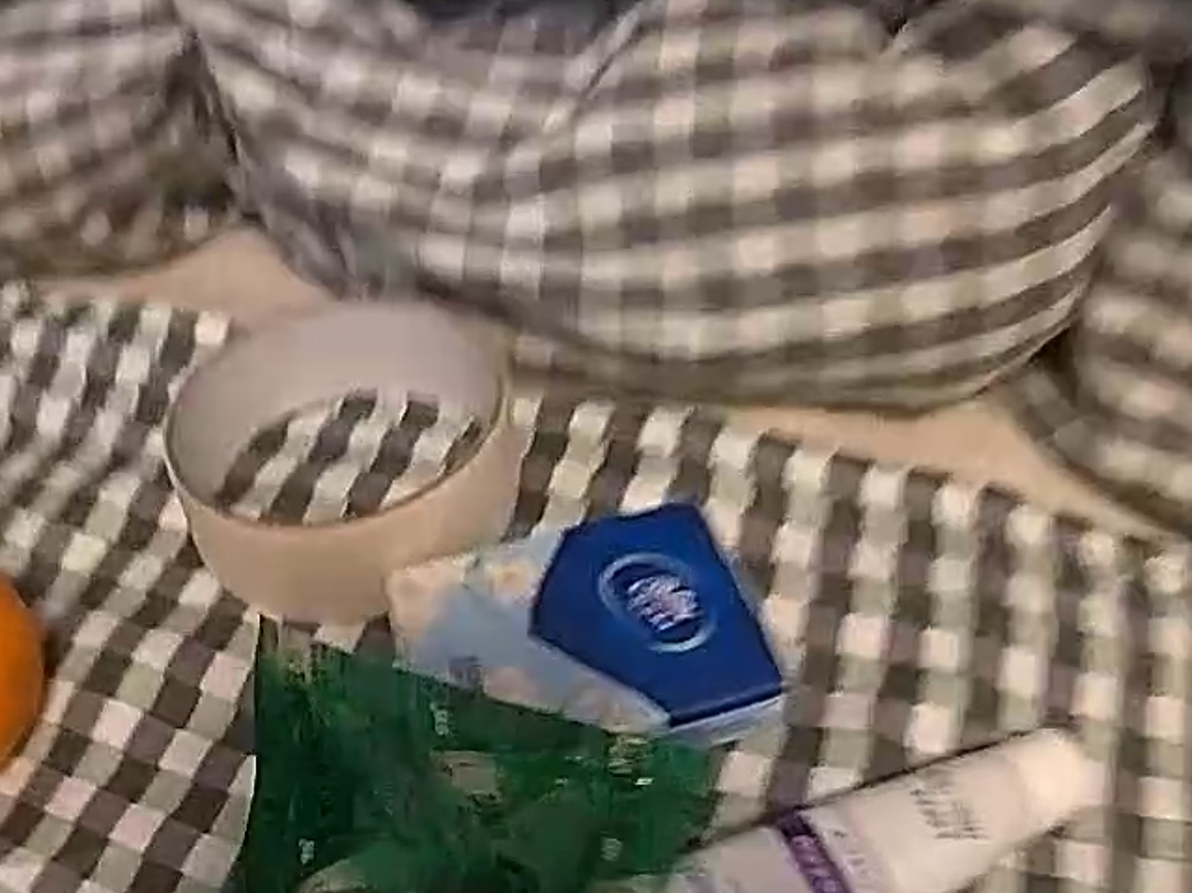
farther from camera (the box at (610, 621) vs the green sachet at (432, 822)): box
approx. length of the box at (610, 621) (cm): 6.6
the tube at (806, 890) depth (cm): 20.4
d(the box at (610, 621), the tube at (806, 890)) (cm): 6.7
